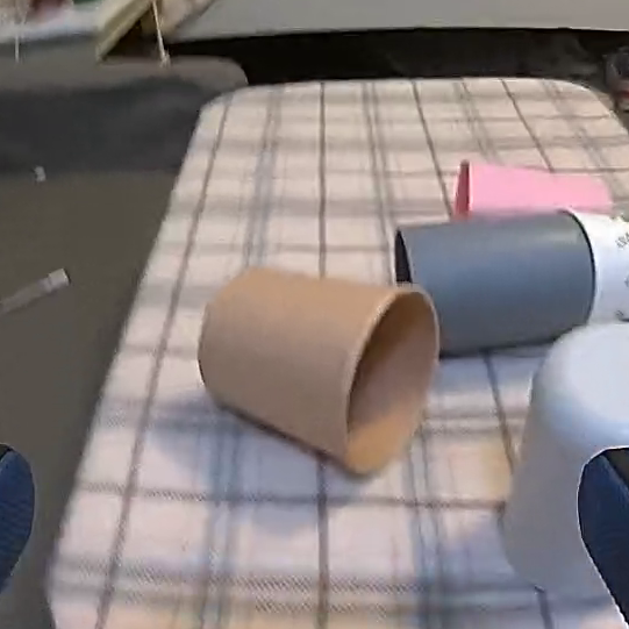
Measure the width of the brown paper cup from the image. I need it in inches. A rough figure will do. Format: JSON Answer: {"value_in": 3}
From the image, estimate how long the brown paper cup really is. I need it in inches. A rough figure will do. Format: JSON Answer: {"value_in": 5}
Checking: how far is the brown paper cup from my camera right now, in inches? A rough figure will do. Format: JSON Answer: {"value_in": 12}
